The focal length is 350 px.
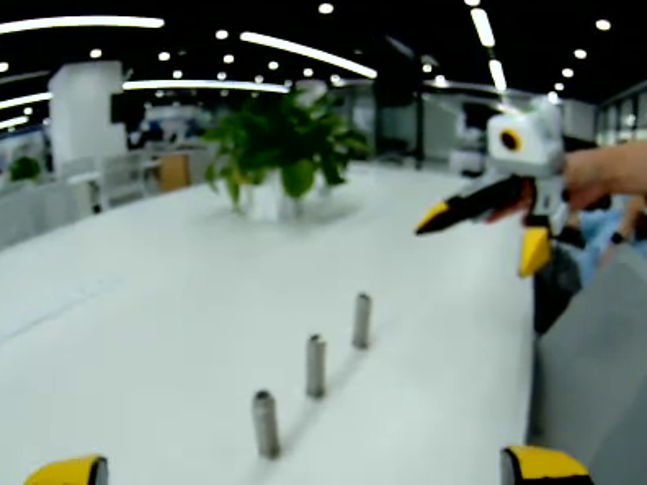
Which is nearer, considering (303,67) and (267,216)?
(267,216)

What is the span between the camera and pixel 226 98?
18.903 ft

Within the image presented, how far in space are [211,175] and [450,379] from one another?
2.493 ft

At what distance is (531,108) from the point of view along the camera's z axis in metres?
0.296

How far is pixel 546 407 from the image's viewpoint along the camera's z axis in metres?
0.257

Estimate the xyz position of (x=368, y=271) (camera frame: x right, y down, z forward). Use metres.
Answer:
(0.069, 0.044, 0.528)

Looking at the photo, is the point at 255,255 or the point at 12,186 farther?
the point at 12,186

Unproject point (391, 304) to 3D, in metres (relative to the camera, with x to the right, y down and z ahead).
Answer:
(0.087, 0.078, 0.433)

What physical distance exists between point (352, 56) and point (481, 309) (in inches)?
236.61

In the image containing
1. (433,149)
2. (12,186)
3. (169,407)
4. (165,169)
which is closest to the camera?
(169,407)

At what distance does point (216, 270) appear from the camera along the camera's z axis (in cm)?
52.5

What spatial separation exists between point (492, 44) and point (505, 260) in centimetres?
522.4

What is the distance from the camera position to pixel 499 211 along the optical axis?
13.95 inches

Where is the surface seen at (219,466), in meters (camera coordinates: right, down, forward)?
(-0.071, 0.154, 0.196)

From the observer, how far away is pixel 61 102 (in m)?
3.954

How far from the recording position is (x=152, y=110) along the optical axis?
16.659ft

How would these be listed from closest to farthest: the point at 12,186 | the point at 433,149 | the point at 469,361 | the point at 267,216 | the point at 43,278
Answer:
the point at 469,361 → the point at 43,278 → the point at 267,216 → the point at 12,186 → the point at 433,149

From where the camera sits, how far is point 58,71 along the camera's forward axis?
3.814 meters

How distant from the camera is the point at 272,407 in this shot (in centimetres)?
19.8

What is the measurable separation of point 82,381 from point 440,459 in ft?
1.096

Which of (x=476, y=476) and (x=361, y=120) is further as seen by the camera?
(x=361, y=120)

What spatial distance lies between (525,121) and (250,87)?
632.0cm

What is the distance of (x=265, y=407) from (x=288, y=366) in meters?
0.117
